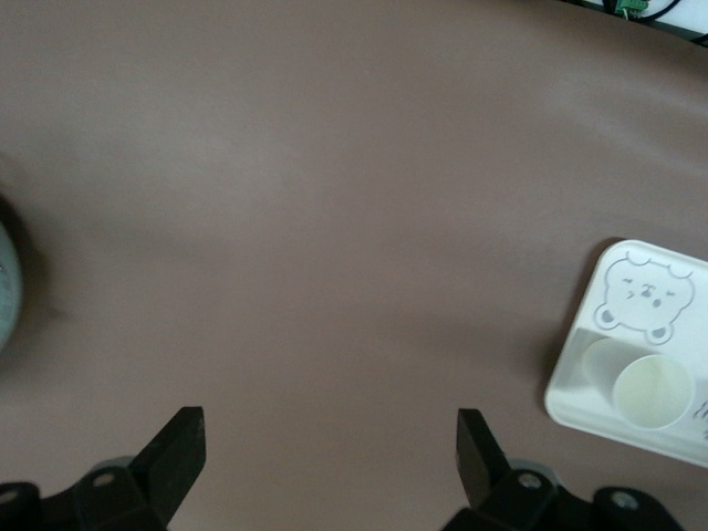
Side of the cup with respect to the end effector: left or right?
right
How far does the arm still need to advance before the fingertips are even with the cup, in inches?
about 9.8 inches
